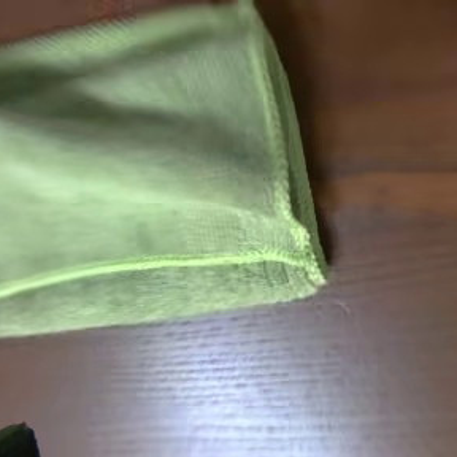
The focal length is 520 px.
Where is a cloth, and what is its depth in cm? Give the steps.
Pixel: (43, 184)
Edge pixels: (12, 45), (56, 330)
Size in the image = √((56 - 12)² + (330 - 45)²) = 288 px
Physical size ≈ 11.4 cm
Depth = focal length · physical size / size in the image = 520 · 11.4 / 288 = 20.6 cm
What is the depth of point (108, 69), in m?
0.187
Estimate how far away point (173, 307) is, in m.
0.208
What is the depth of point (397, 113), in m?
0.181
